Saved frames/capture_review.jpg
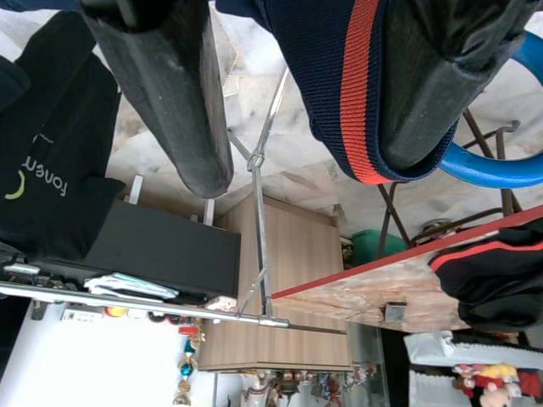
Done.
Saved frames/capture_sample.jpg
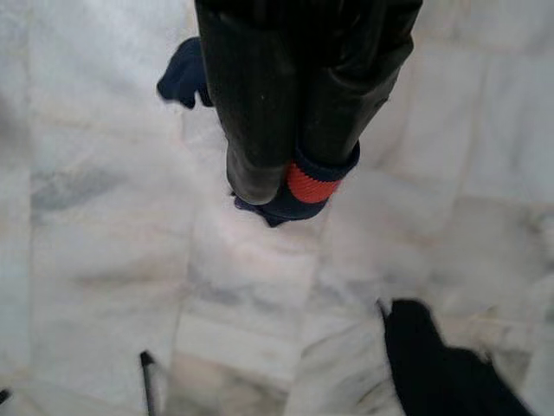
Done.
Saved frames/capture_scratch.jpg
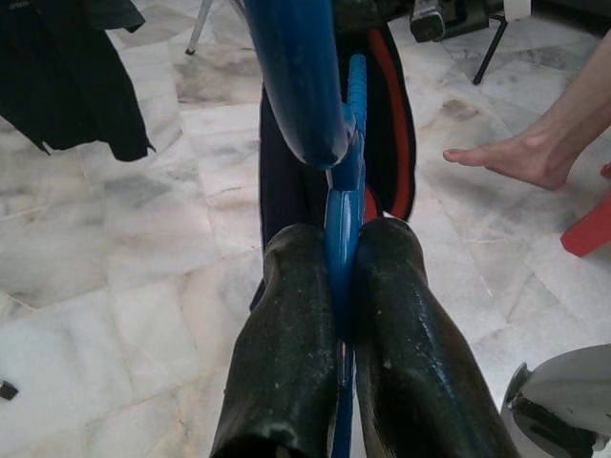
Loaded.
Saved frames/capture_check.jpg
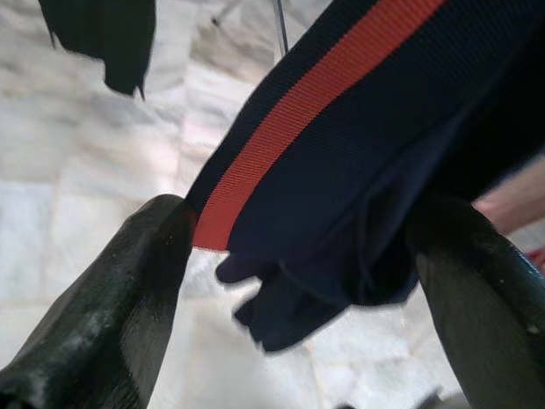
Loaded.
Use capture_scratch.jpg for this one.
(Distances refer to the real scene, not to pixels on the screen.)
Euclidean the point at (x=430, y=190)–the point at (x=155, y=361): 30 inches.
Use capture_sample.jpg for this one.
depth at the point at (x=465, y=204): 29 inches.
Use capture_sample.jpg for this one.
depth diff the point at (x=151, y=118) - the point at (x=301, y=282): -5 inches.
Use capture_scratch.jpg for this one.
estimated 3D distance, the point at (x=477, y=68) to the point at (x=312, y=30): 55 inches.
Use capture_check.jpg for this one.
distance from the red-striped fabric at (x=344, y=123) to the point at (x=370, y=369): 32 inches.
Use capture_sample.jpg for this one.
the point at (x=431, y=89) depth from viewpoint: 25 inches.
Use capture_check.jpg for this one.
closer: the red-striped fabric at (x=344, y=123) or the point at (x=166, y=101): The red-striped fabric at (x=344, y=123).
